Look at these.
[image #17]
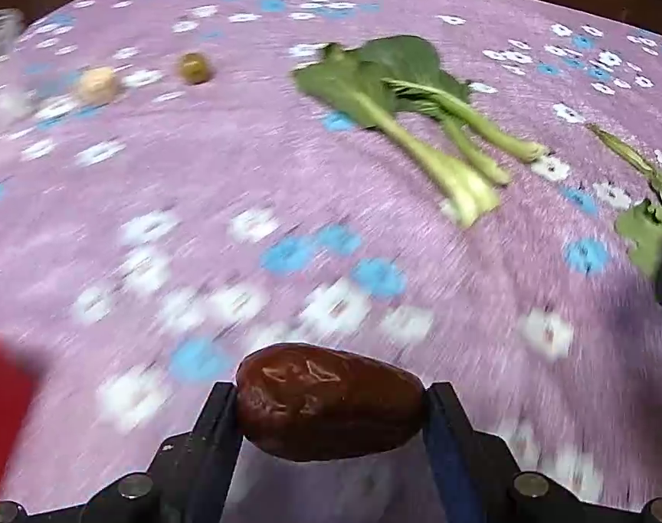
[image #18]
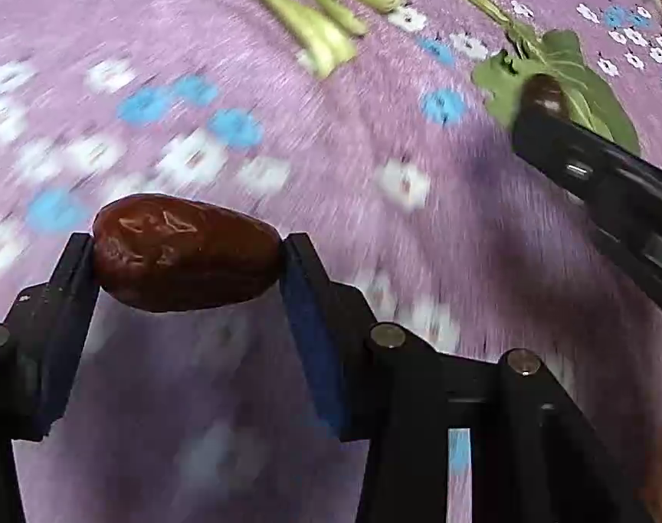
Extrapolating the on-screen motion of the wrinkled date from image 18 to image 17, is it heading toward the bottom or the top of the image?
the bottom
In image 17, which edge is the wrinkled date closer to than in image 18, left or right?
right
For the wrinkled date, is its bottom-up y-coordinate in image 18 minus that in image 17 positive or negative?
positive
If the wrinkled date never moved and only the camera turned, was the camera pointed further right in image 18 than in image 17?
yes
